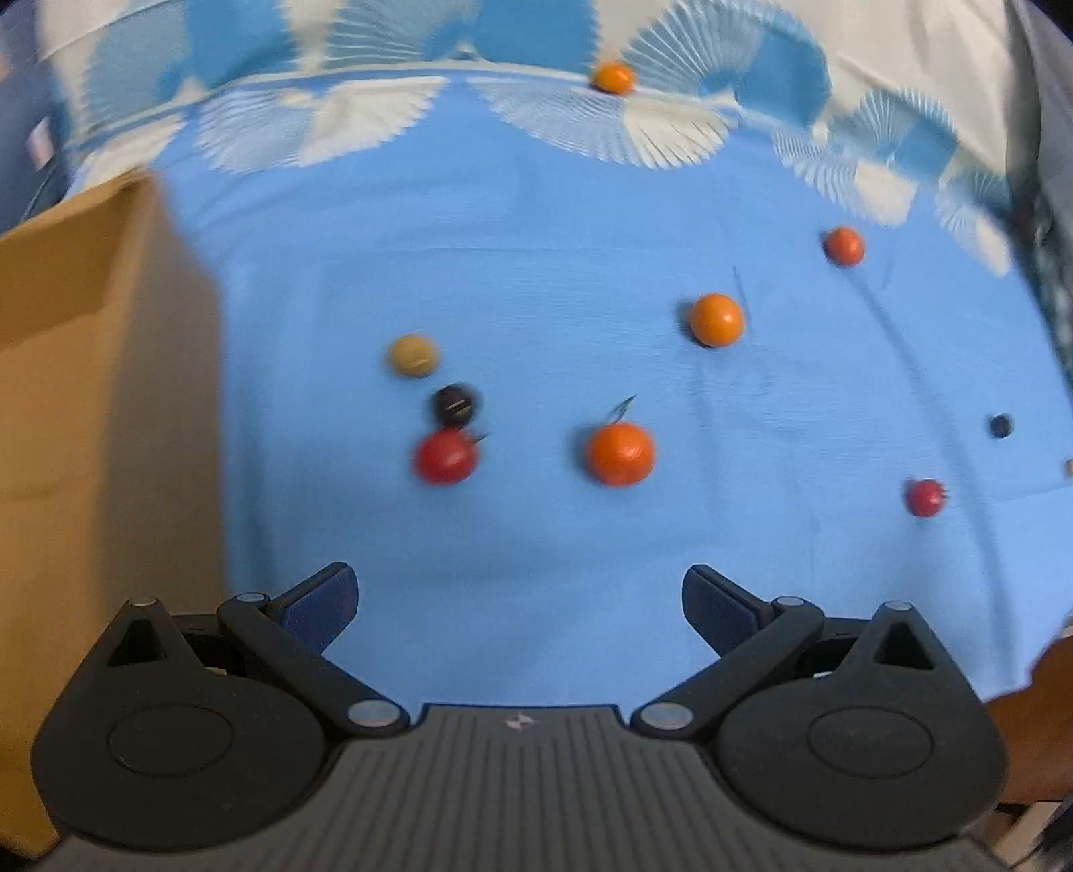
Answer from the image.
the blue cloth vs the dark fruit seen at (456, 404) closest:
the dark fruit
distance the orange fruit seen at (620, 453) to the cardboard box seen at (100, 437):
24.7 cm
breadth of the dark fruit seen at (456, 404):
2.6 cm
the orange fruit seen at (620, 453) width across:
3.9 cm
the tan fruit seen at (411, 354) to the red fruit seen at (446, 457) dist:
6.6 cm
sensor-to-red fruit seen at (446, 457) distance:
26.1 cm
